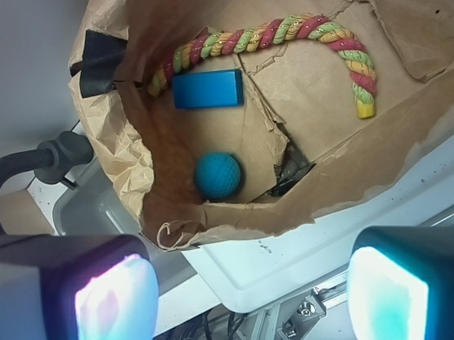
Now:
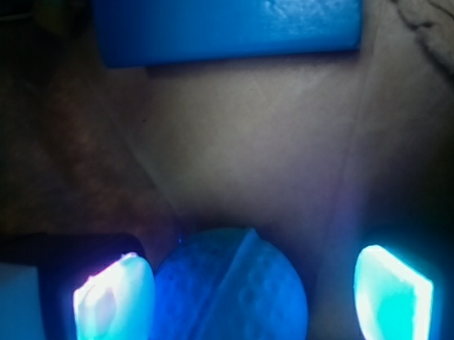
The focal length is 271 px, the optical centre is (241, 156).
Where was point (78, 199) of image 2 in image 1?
[162, 149]
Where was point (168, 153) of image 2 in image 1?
[192, 134]
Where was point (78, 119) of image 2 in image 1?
[160, 124]
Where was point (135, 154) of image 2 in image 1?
[180, 135]
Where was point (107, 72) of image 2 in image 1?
[172, 109]
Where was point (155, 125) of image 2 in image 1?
[188, 125]
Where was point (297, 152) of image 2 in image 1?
[230, 131]
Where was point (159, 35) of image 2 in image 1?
[192, 101]
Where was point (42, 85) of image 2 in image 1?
[149, 112]
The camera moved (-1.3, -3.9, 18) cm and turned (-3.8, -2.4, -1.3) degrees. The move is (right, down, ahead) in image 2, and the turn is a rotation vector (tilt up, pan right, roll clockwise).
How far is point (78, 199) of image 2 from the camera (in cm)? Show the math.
In image 1: (162, 149)
Lens distortion: too large to triangulate
Depth by eye ≈ 8.2 cm
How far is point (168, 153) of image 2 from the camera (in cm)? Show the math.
In image 1: (192, 134)
Lens distortion: small
Without the rotation = (192, 134) rotated by (3.8, 2.4, 1.3) degrees = (204, 115)
Shift in y = 115 - 153 = -38 px
Pixels from centre = 115 - 156 = -41 px
Depth = (focal length · move down - pixels from centre · move ahead) / shift = (271 · (-3.9) - (-41) · 18) / (-38) = (-1056.9 - (-738)) / (-38) = -318.9 / (-38) = 8.4 cm
